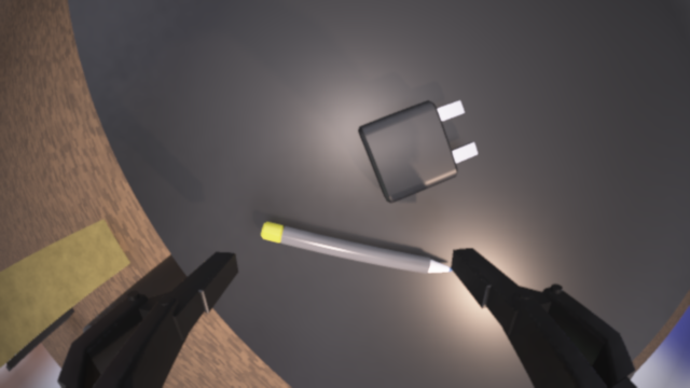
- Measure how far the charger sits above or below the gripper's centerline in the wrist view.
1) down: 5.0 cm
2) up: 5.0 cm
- 2
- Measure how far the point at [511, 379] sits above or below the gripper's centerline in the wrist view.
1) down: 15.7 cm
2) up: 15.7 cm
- 1
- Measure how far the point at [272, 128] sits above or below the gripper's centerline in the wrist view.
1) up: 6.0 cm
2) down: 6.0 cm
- 1
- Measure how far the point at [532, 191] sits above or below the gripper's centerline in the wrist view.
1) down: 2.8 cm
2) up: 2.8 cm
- 2
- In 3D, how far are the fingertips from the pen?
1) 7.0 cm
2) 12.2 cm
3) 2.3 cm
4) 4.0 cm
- 3
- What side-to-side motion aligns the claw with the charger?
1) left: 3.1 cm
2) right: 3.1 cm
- 2
